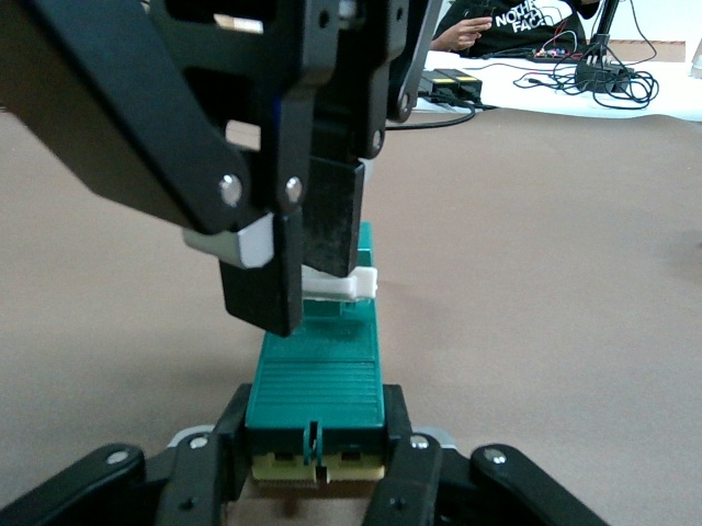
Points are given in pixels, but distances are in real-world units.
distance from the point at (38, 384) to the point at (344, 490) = 5.4 inches
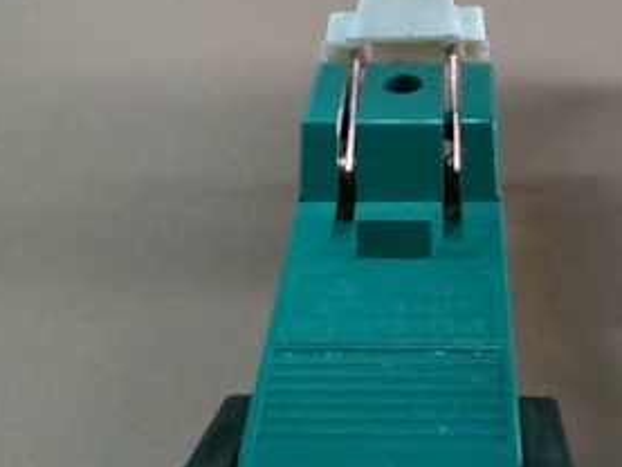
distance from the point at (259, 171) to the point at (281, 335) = 4.1 inches
